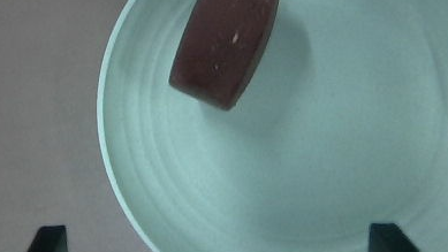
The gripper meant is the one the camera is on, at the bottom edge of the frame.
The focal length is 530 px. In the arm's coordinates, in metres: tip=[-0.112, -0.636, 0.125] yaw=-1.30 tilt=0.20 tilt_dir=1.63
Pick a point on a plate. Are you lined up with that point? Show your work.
Plate: pixel (384, 108)
Going straight down, the gripper lands at: (241, 144)
Error right in the picture: about 0.071 m
Error up in the picture: about 0.021 m
Picture right, in the arm's axes = (cos(yaw), sin(yaw)) = (cos(-1.30), sin(-1.30)) = (0.267, -0.964)
Picture up, in the arm's axes = (-sin(yaw), cos(yaw)) = (0.964, 0.267)
Move = error right * picture right + error up * picture up = 0.071 * (0.267, -0.964) + 0.021 * (0.964, 0.267) = (0.039, -0.063) m
Target = tip + move = (-0.112, -0.636) + (0.039, -0.063) = (-0.073, -0.699) m
Length of the move = sqrt(0.039^2 + (-0.063)^2) = 0.074 m
Lined up (within 0.02 m)? 0.074 >= 0.02, so no
